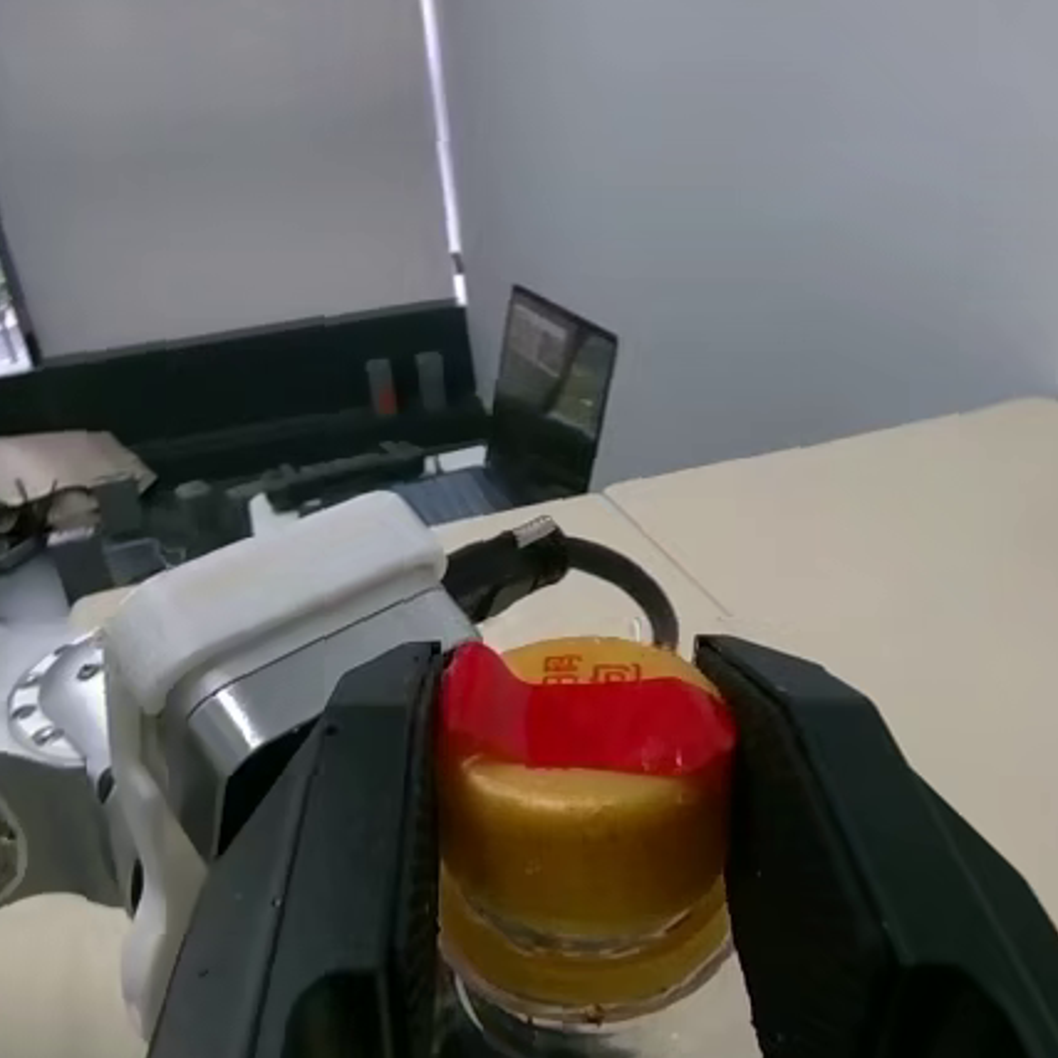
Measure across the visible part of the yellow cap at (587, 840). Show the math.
Actual size ≈ 3.7 cm
Opposite edges: (587, 640), (587, 1022)
Apparent size = 1022 - 640 = 382 px
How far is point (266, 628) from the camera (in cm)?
11.8
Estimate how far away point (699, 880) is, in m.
0.09
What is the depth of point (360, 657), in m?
0.12
